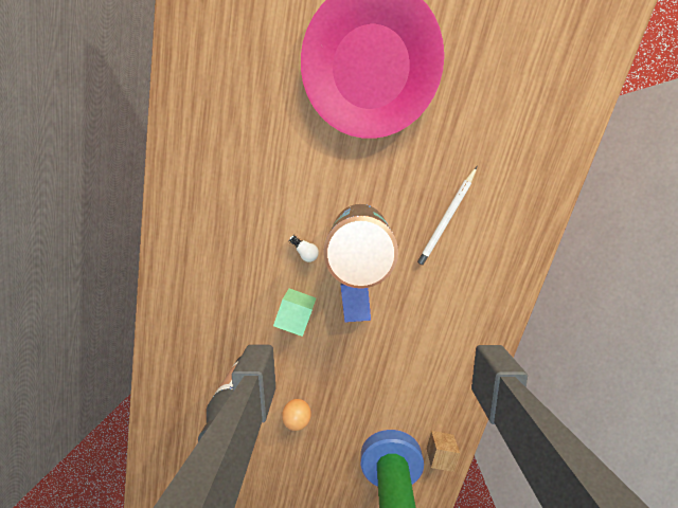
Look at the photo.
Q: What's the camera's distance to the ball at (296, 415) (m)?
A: 0.429 m.
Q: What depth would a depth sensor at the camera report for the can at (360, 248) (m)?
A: 0.280 m.
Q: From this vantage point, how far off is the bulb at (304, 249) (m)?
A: 0.388 m.
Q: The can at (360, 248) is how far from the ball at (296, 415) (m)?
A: 0.277 m.
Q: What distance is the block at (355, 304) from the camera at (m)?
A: 0.401 m.
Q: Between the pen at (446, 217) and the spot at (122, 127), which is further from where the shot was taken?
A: The spot at (122, 127).
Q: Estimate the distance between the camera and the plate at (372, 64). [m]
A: 0.350 m.
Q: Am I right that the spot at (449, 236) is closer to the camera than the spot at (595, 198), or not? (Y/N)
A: Y.
